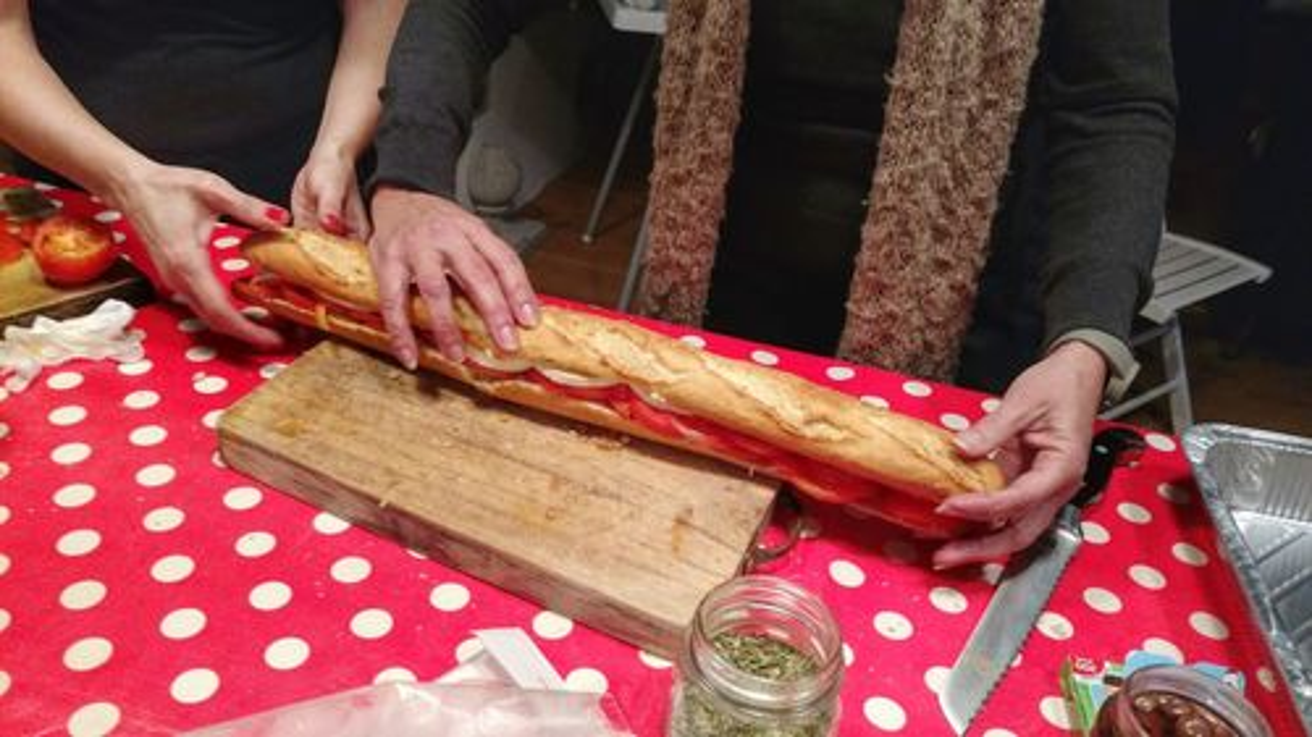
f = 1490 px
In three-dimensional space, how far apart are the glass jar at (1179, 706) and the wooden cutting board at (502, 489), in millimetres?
Around 413 millimetres, point to point.
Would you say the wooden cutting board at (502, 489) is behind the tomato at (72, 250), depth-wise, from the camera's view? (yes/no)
No
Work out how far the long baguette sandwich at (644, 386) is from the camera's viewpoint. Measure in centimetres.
Depth: 97.3 centimetres.
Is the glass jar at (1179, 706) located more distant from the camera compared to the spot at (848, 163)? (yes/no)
No
